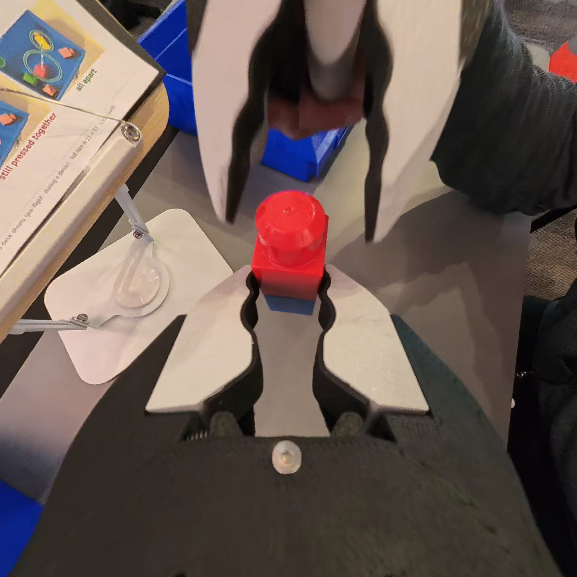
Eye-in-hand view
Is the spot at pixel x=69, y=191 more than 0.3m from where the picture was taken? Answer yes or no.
no
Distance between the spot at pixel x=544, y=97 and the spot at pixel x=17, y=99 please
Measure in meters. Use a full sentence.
distance from the spot at pixel x=544, y=97 to the spot at pixel x=17, y=99 is roughly 0.424m
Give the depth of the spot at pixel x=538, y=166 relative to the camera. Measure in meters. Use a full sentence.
The range from the camera to the spot at pixel x=538, y=166 is 0.261m.
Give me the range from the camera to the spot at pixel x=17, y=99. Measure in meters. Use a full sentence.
The spot at pixel x=17, y=99 appears at a camera distance of 0.156m.
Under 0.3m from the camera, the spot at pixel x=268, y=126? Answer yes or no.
yes
